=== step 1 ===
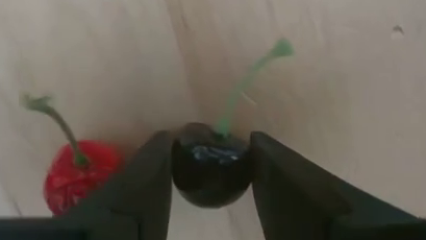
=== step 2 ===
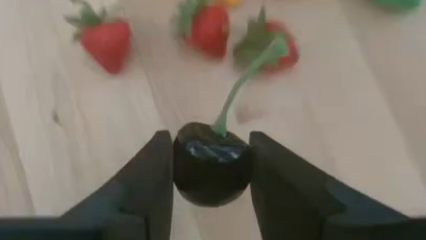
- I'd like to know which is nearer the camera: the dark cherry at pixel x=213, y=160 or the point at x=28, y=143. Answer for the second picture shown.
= dark cherry at pixel x=213, y=160
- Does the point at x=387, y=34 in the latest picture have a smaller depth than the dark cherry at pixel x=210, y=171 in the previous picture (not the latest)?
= nope
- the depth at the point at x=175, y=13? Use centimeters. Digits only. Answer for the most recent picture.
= 23.0
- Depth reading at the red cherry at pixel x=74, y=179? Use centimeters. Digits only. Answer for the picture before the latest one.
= 9.6
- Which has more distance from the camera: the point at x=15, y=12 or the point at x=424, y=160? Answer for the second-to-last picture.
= point at x=424, y=160
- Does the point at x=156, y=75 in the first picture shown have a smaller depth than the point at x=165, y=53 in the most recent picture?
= yep
